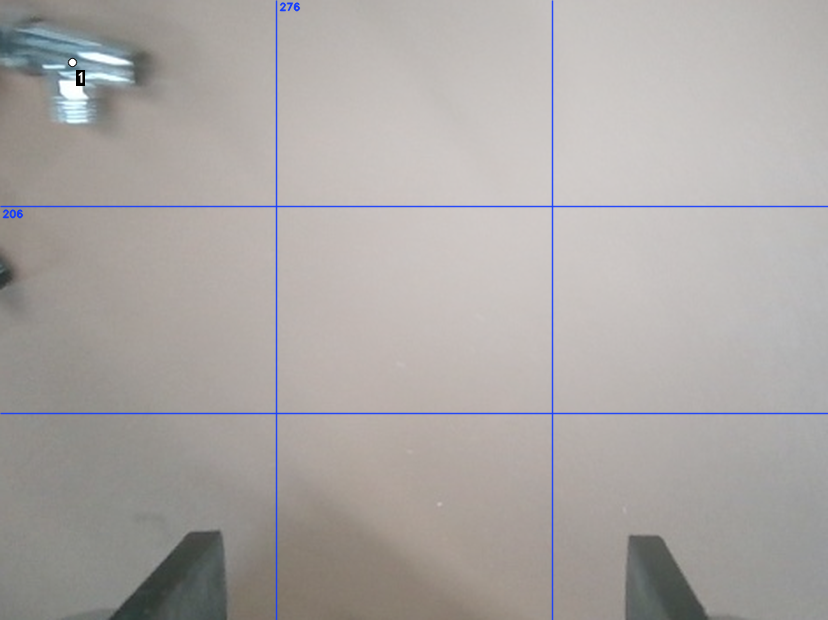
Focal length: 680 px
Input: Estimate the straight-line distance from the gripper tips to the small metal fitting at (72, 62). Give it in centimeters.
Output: about 24.5cm
